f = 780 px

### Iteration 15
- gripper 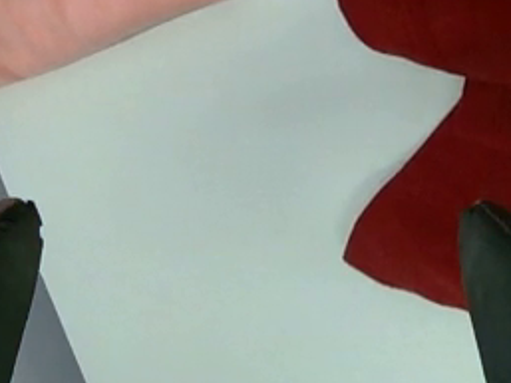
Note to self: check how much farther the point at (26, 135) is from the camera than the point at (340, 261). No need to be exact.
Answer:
4 in.

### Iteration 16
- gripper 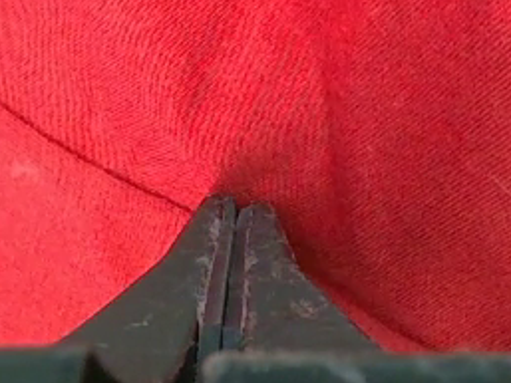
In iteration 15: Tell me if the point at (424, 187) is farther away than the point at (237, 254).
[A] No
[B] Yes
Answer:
A
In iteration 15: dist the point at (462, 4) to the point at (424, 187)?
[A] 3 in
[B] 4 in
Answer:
A

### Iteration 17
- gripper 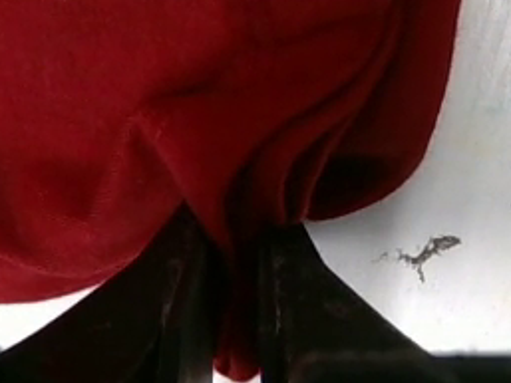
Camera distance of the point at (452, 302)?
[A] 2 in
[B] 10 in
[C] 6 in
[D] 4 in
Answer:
C
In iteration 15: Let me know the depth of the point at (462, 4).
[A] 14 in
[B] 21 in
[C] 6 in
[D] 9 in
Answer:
D
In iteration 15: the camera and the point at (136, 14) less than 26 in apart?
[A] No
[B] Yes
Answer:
B
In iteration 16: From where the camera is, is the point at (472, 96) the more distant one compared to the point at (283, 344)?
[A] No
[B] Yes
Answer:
B
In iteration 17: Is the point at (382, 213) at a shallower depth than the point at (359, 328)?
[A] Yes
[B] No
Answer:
B
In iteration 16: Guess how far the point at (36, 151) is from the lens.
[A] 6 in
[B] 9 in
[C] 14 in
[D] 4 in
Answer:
A
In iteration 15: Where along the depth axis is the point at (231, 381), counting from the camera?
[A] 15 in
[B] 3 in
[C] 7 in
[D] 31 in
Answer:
A
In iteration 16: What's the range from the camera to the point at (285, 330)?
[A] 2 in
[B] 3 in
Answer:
B
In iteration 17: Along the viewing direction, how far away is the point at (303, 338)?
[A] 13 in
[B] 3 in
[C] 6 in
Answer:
B
